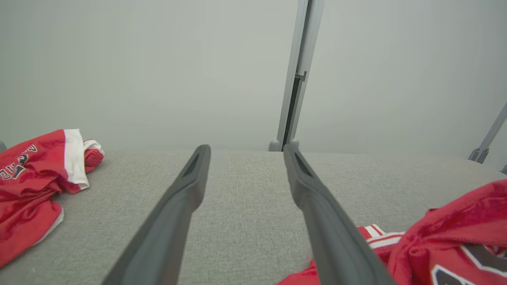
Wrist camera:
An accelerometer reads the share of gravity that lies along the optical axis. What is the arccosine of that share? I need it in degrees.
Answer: 65
